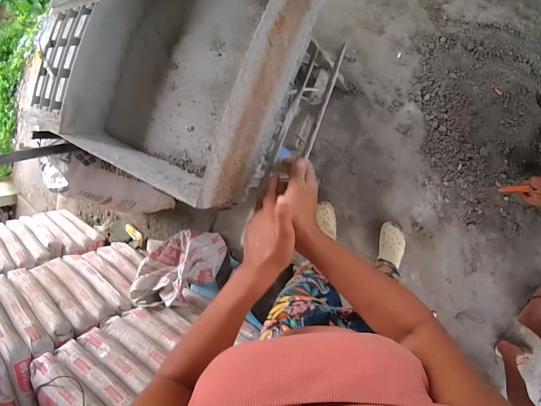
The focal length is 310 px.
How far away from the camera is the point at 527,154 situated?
0.841 m

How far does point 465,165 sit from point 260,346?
1.127 meters

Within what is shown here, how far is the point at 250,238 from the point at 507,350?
1268 millimetres

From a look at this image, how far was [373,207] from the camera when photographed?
3.992 ft

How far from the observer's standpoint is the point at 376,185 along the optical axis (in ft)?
3.995

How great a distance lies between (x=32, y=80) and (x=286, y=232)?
3.968 feet

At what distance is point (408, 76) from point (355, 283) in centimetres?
108.5

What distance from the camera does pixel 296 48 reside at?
46.5cm

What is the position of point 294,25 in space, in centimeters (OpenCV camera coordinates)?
(3.9, -28.4, 42.7)

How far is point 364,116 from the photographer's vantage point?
48.49 inches

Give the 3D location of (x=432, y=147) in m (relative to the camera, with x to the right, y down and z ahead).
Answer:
(0.646, -0.246, 1.103)

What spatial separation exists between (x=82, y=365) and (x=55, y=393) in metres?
0.158

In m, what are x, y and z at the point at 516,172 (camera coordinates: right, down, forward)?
(0.948, -0.172, 0.910)

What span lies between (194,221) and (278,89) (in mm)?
1177

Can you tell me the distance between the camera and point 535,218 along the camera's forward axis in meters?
0.916

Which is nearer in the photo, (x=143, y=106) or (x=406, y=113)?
(x=143, y=106)

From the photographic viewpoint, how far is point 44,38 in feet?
2.789

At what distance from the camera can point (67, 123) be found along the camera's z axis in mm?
577

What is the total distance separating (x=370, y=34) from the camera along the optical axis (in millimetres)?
1134
